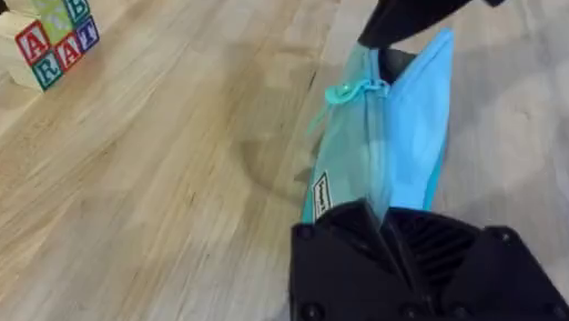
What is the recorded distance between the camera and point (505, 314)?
9.6cm

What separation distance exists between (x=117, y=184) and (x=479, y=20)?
0.444 m

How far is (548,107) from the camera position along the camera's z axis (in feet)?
1.301

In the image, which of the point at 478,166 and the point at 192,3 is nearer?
the point at 478,166

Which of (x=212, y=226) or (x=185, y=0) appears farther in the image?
(x=185, y=0)

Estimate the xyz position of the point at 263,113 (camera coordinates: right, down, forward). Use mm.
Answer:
(-19, -42, 370)

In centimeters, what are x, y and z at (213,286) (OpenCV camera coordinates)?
(-4.7, 8.3, 26.6)

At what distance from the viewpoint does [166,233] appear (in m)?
0.288

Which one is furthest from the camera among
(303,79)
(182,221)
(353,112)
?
(303,79)

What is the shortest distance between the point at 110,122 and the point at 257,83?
0.454 ft

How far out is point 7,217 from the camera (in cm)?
29.0

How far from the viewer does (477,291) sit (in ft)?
0.352

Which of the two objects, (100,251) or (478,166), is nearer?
(100,251)

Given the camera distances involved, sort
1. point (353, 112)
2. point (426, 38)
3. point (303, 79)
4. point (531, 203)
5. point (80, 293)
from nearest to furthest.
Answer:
1. point (353, 112)
2. point (80, 293)
3. point (531, 203)
4. point (303, 79)
5. point (426, 38)

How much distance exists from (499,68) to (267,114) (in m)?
0.257

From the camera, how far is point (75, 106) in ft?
1.193

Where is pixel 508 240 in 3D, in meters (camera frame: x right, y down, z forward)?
(0.071, 0.025, 0.127)

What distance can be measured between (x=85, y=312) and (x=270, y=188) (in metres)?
0.150

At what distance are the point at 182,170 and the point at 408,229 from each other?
221 mm

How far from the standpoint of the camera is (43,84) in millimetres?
370

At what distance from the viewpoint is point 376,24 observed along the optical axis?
7.58 inches

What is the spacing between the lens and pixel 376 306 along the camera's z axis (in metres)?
0.108

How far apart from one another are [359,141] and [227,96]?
0.196 meters
